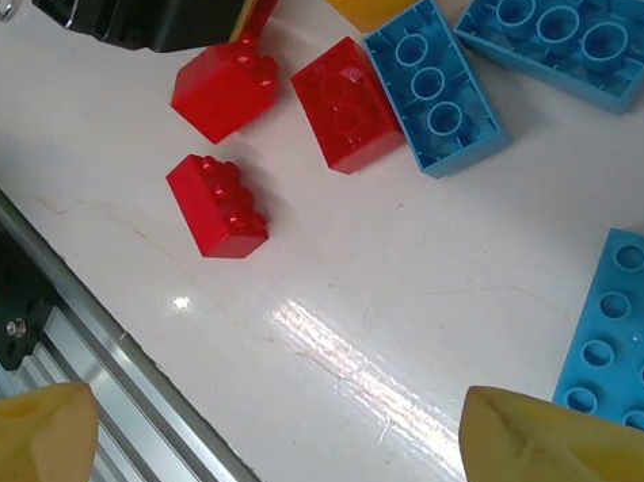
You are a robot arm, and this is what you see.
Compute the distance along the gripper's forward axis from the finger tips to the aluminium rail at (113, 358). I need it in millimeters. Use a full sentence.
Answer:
Only counting the approach direction, the aluminium rail at (113, 358) is forward of the fingertip plane by 181 mm.
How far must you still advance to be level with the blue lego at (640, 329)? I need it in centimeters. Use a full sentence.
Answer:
The remaining forward travel before the fingers are even with the blue lego at (640, 329) is 6.2 cm.
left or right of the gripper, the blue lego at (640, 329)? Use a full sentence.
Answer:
For alignment with the blue lego at (640, 329), the direction of travel is right.
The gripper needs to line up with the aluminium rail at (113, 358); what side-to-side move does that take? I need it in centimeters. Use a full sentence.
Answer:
To line the gripper up with the aluminium rail at (113, 358), it needs to move 9.9 cm left.
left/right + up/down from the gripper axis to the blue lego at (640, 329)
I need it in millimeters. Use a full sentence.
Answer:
To center the blue lego at (640, 329) on the tool axis, the gripper moves 112 mm right and 31 mm down.
